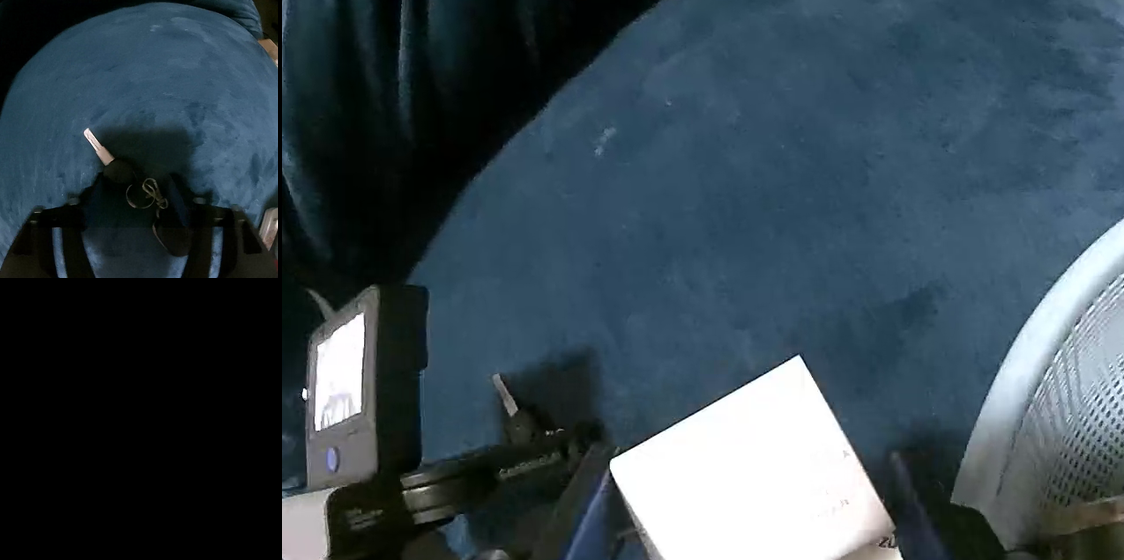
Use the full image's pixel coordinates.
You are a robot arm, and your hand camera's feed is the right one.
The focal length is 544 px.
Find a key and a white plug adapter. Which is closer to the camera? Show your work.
Key: pixel (511, 408), depth ≈ 30.8 cm
White plug adapter: pixel (748, 482), depth ≈ 10.6 cm
Depths: 10.6 < 30.8
Answer: white plug adapter
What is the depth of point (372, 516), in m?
0.144
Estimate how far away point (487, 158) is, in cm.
44.8
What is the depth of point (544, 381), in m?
0.311
